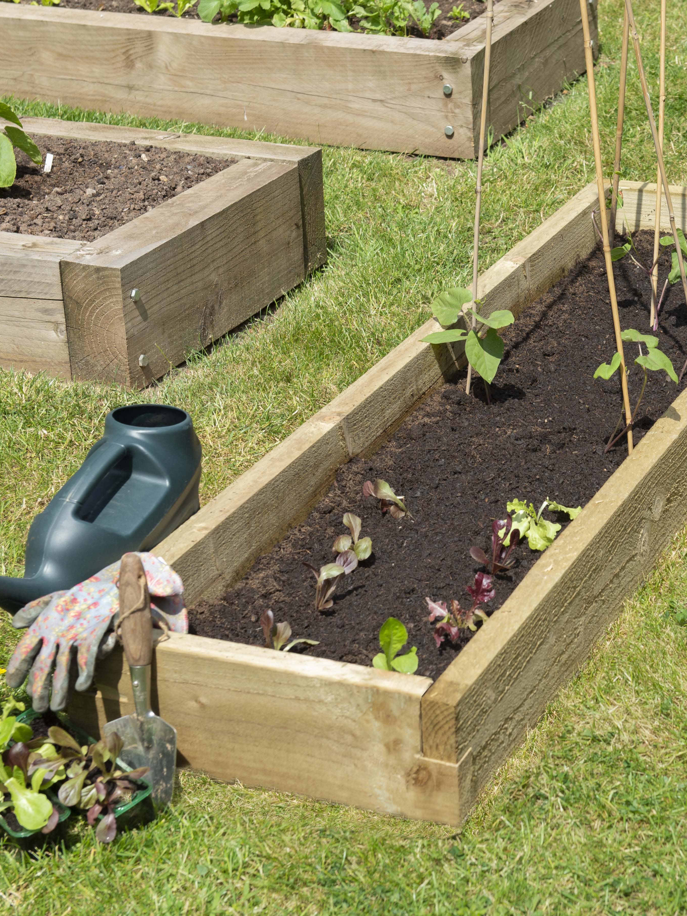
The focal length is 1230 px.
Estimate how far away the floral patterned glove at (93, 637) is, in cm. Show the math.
Edge pixels: (6, 681), (178, 574)
True size: about 36.3 cm
Size in the image = sqrt((178 - 6)^2 + (681 - 574)^2) = 203 px
Distance from the camera = focal length * true size / size in the image = 1230 * 36.3 / 203 = 219.9 cm
